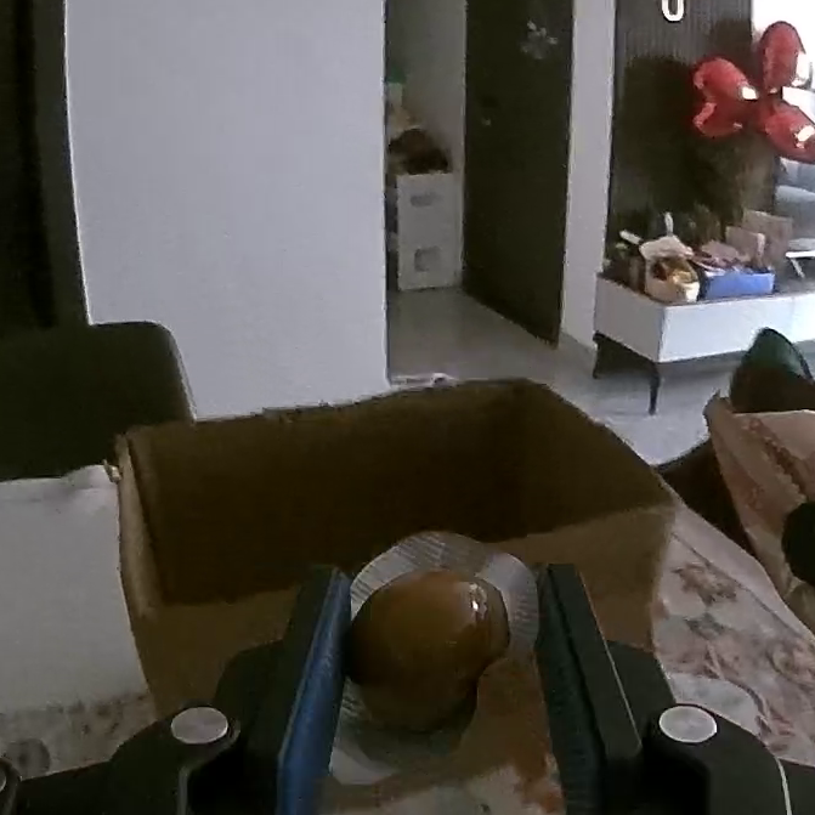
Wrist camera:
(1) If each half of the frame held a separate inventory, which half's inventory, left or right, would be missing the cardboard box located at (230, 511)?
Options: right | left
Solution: right
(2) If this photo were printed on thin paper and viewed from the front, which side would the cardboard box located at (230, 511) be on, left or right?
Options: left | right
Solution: left
